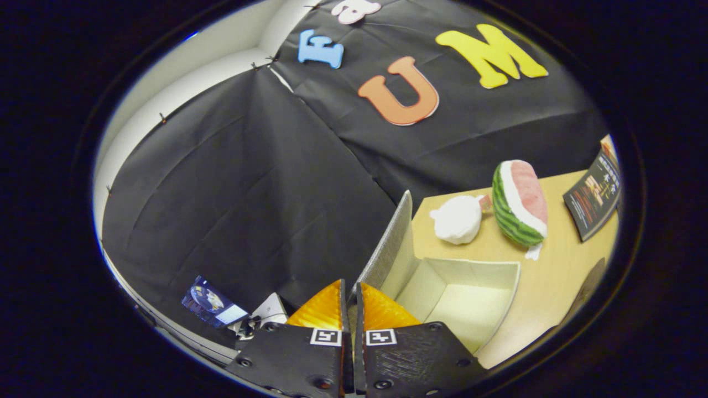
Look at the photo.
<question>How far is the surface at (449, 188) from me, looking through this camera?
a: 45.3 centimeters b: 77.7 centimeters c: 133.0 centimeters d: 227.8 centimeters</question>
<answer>b</answer>
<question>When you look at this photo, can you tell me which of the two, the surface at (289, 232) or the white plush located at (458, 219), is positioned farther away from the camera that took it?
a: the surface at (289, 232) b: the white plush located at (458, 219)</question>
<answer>a</answer>
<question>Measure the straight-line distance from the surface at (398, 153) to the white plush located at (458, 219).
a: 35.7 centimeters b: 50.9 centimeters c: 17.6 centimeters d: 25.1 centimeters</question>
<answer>b</answer>
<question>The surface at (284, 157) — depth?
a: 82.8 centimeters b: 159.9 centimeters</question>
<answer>a</answer>
